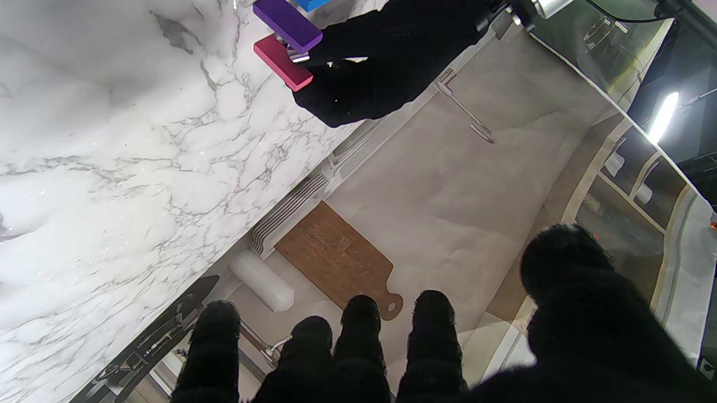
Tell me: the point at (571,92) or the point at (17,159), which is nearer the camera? the point at (17,159)
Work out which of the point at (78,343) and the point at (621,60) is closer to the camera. the point at (78,343)
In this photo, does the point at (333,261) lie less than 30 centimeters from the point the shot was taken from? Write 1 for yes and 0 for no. 0
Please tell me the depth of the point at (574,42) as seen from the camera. 236.4 centimeters
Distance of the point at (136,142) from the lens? 20.0 centimeters
